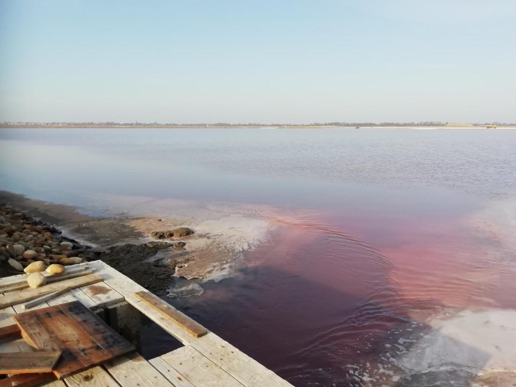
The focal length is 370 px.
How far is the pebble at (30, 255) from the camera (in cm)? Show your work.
Endpoints: (22, 254), (37, 254)
Physical size ≈ 33.2 cm
Apparent size = 37 - 22 = 15 px
Depth = focal length * physical size / apparent size = 370 * 33.2 / 15 = 818.9 cm
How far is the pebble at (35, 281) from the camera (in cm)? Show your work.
Endpoints: (27, 283), (45, 276)
Physical size ≈ 26.8 cm
Apparent size = sqrt((45 - 27)^2 + (283 - 276)^2) = 19 px
Depth = focal length * physical size / apparent size = 370 * 26.8 / 19 = 521.9 cm
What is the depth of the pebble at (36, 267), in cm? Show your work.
Endpoints: (23, 269), (46, 265)
Physical size ≈ 36.3 cm
Apparent size = sqrt((46 - 23)^2 + (269 - 265)^2) = 23 px
Depth = focal length * physical size / apparent size = 370 * 36.3 / 23 = 584.0 cm
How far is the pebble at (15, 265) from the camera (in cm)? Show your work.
Endpoints: (8, 259), (23, 270)
Physical size ≈ 37.3 cm
Apparent size = sqrt((23 - 8)^2 + (270 - 259)^2) = 19 px
Depth = focal length * physical size / apparent size = 370 * 37.3 / 19 = 726.4 cm
